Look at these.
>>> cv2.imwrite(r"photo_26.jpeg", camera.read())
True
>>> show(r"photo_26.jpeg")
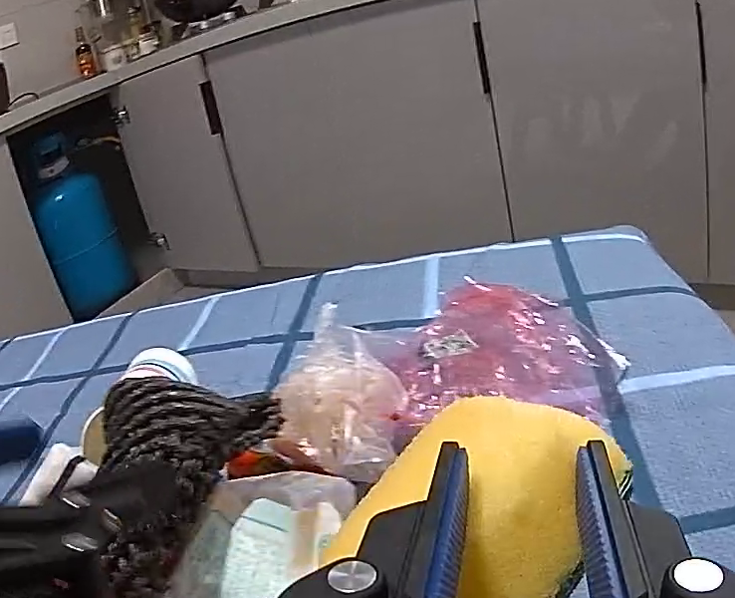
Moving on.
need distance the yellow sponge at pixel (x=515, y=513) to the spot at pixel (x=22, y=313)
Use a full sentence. The distance of the yellow sponge at pixel (x=515, y=513) from the spot at pixel (x=22, y=313) is about 184 centimetres.
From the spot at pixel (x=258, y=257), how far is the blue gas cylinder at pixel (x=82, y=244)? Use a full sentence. The distance of the spot at pixel (x=258, y=257) from the blue gas cylinder at pixel (x=82, y=244) is about 63 centimetres.
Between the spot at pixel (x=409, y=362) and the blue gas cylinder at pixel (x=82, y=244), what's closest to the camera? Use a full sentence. Weighing the spot at pixel (x=409, y=362) against the blue gas cylinder at pixel (x=82, y=244) for camera distance, the nearer is the spot at pixel (x=409, y=362).
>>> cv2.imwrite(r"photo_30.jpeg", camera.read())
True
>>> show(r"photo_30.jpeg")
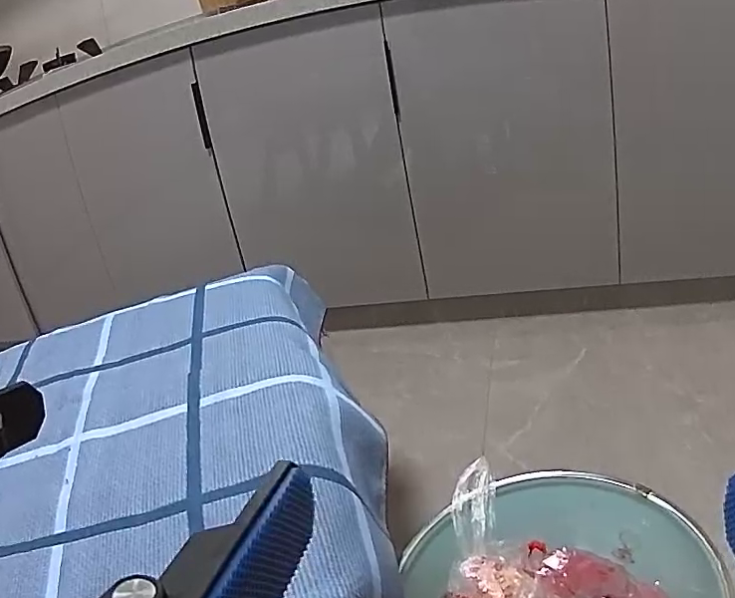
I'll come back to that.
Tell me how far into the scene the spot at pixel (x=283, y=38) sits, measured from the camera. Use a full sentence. Along the camera's viewing axis, the spot at pixel (x=283, y=38) is 116 centimetres out.
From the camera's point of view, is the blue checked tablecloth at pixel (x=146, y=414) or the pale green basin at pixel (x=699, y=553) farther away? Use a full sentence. From the camera's viewpoint, the farther of the pale green basin at pixel (x=699, y=553) and the blue checked tablecloth at pixel (x=146, y=414) is the blue checked tablecloth.
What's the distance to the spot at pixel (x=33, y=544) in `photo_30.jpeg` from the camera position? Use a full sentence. Seen from the camera, the spot at pixel (x=33, y=544) in `photo_30.jpeg` lies at a depth of 34 centimetres.
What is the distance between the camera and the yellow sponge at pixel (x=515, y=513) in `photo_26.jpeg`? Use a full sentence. The yellow sponge at pixel (x=515, y=513) in `photo_26.jpeg` sits 11 centimetres from the camera.
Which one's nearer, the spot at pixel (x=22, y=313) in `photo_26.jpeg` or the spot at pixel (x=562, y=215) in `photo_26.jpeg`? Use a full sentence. Between the spot at pixel (x=22, y=313) in `photo_26.jpeg` and the spot at pixel (x=562, y=215) in `photo_26.jpeg`, the lens is nearest to the spot at pixel (x=562, y=215) in `photo_26.jpeg`.
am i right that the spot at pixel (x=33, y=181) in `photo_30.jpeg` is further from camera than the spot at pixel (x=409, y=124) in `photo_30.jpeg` Yes.
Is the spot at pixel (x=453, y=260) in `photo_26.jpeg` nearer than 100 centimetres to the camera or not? Yes.
